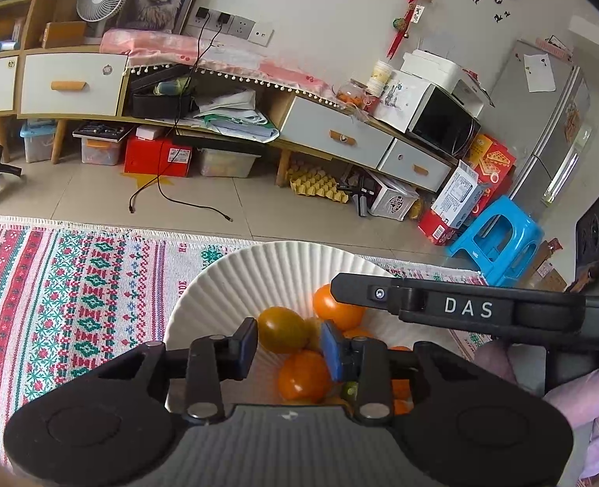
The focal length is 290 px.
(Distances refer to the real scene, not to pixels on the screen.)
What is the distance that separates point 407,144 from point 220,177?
788 mm

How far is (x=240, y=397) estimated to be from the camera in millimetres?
135

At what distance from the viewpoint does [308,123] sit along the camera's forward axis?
95.3cm

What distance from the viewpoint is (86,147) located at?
0.730 meters

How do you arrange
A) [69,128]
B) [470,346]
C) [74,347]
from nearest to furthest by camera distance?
[74,347]
[470,346]
[69,128]

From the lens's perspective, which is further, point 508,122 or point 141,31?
point 508,122

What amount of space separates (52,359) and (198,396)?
13.1 centimetres

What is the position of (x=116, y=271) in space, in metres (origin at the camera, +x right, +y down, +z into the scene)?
(-0.134, 0.019, 0.183)

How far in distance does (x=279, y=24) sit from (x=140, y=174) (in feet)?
2.559

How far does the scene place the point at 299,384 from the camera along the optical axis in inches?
5.78

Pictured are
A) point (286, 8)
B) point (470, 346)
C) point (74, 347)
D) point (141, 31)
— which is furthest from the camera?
point (286, 8)

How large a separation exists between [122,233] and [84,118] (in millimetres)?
764

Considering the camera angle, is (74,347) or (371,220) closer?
(74,347)

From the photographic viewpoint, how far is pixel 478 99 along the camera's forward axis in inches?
41.73

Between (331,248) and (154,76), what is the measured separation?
2.555ft

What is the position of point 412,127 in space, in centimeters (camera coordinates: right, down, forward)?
(46.6, -48.2, 107.0)

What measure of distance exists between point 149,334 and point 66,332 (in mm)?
57

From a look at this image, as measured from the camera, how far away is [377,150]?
1132 mm

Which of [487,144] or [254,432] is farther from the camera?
[487,144]

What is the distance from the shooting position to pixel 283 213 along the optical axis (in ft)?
3.336

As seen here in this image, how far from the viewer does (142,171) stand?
0.848 metres

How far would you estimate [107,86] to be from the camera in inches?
24.36

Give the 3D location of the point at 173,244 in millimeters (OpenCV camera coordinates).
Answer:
(-106, 0, 228)
